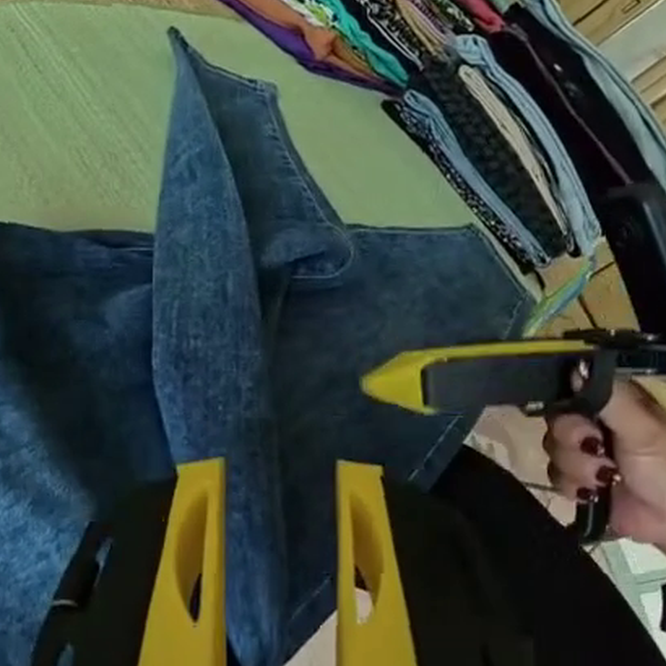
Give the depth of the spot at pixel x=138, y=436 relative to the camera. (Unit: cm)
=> 27.8 centimeters, roughly.
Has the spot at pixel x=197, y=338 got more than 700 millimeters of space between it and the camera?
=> no
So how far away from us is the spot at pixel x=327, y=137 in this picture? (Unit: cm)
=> Close to 76.6 centimeters.
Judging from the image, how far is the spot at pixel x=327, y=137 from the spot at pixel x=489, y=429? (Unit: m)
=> My estimate is 1.459 meters.
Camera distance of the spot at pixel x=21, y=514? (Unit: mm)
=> Somewhere near 194 millimeters.
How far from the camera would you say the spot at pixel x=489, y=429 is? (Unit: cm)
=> I'd estimate 185.2 centimeters.
